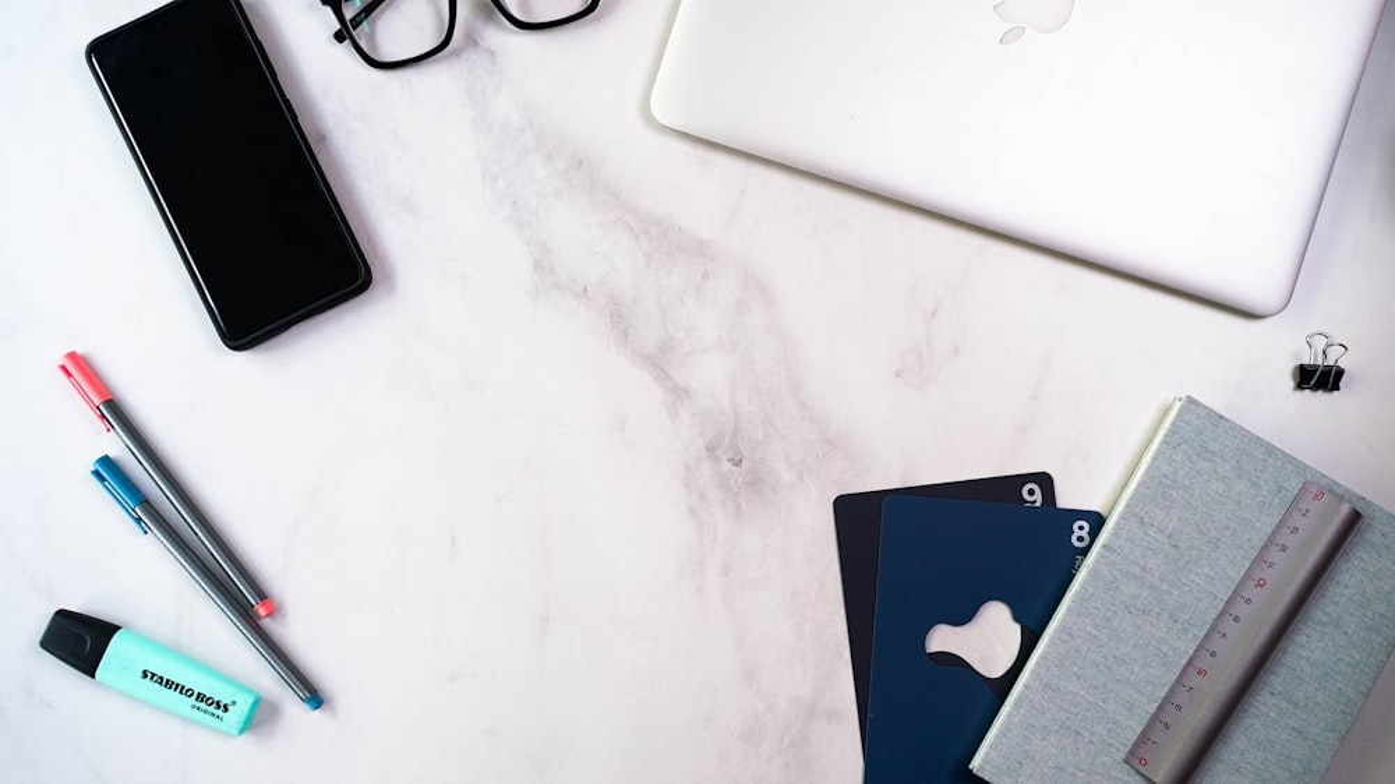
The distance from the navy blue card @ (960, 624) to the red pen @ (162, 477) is 39 centimetres.
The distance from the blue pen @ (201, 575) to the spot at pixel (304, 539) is 5 centimetres.
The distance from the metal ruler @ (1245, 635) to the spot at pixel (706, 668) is 26 centimetres.
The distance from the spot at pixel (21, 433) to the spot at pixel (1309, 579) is 62 centimetres.
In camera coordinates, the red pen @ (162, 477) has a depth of 78 centimetres.
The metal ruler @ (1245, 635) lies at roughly 79 centimetres from the camera.
